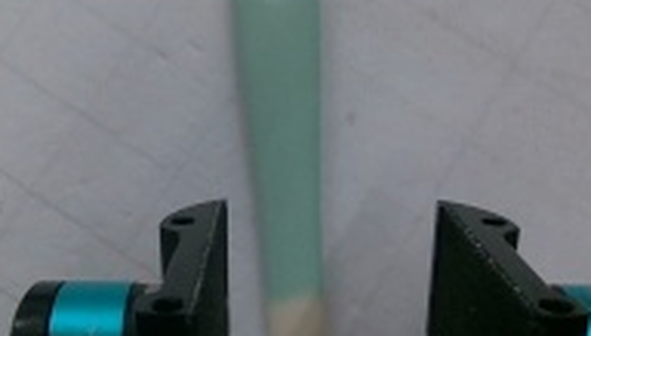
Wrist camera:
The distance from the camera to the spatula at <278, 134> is 14.2 centimeters.
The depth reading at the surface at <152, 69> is 14.6 centimeters.
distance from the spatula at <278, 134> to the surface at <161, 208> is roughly 2.9 centimeters
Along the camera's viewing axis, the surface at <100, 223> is 13.7 centimeters out.
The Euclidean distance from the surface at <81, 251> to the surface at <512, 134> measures 9.4 centimeters.
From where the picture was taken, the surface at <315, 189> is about 14.0 centimeters away.
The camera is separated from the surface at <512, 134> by 14.5 centimeters.
